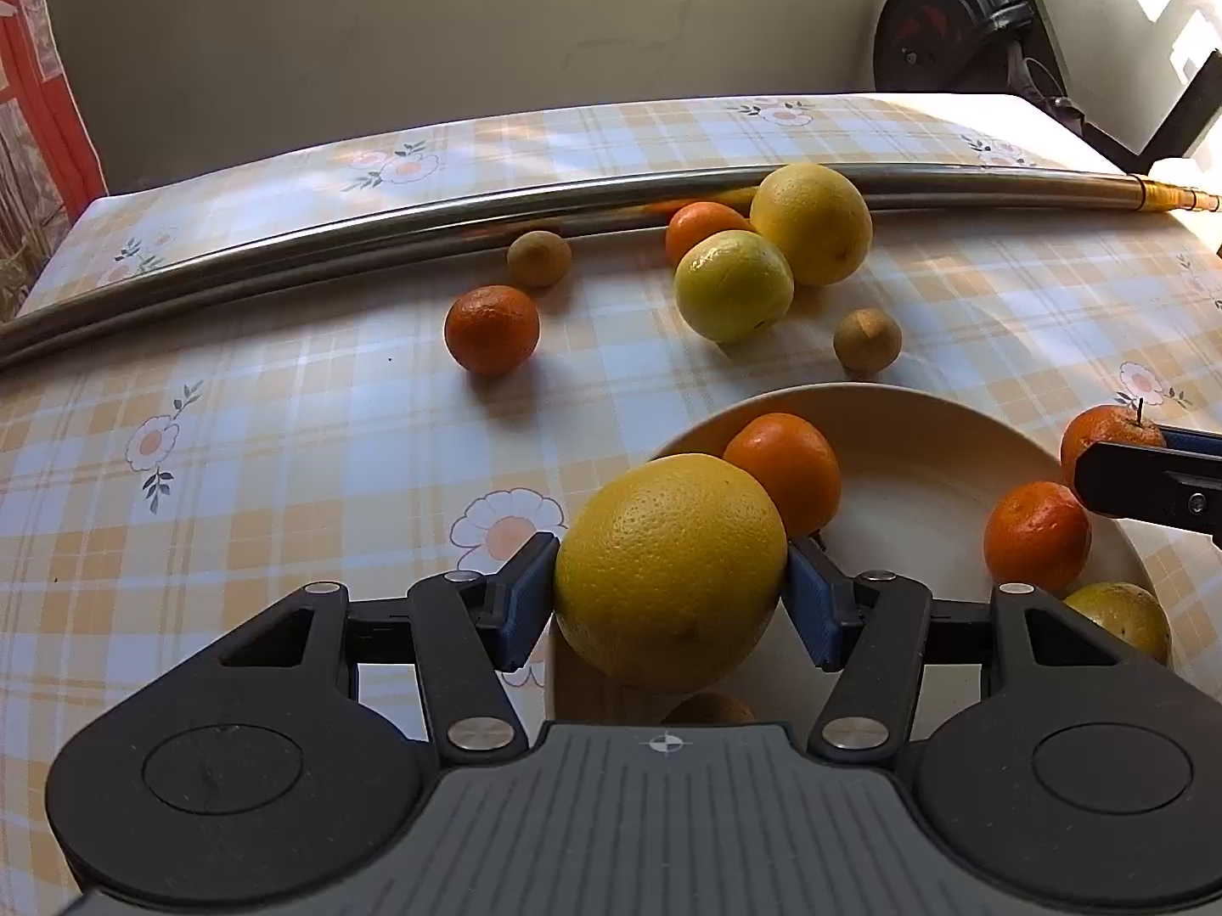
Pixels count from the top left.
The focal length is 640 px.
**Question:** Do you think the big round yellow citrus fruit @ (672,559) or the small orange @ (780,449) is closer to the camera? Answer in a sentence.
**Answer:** It's the big round yellow citrus fruit.

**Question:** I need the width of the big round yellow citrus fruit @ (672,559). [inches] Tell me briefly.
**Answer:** About 1.8 inches.

